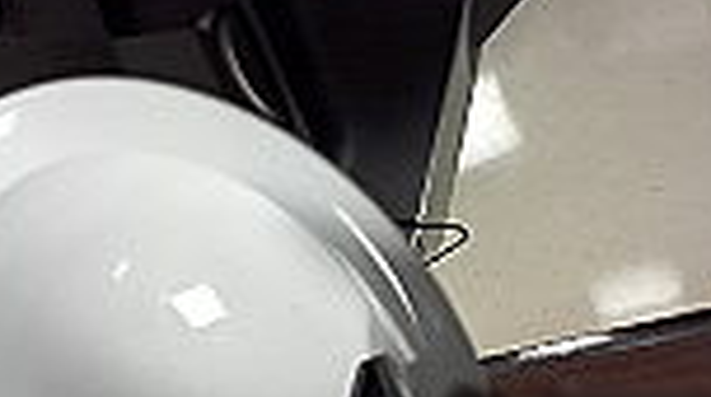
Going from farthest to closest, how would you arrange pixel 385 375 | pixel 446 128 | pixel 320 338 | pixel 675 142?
1. pixel 675 142
2. pixel 446 128
3. pixel 320 338
4. pixel 385 375

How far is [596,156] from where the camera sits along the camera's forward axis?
0.66 metres

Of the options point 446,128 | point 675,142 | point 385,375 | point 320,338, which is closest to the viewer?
point 385,375

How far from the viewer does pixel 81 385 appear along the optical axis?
0.15 metres

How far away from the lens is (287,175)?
0.379 feet

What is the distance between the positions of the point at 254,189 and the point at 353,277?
0.129 ft

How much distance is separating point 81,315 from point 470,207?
0.65m

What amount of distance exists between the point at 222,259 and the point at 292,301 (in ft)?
0.09

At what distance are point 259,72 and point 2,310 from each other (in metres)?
0.27

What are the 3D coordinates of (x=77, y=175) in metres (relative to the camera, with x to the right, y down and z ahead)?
(-0.089, -0.008, 0.133)

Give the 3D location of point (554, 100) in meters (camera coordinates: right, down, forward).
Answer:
(0.302, -0.150, 0.647)

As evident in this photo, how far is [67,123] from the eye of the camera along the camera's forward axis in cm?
12.5

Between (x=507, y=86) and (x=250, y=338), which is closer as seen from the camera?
(x=250, y=338)

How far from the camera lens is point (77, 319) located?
0.486ft

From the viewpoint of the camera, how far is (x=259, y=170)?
11.9cm

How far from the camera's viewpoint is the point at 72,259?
14.4cm

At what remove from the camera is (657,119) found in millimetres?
624

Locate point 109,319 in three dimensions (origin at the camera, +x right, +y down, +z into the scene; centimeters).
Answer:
(-8.8, 4.3, 14.9)

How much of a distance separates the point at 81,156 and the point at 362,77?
0.29 metres

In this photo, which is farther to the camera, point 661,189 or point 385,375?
point 661,189

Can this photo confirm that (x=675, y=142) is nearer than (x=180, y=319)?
No

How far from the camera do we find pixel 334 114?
40.2 cm

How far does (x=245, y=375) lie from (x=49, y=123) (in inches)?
4.07
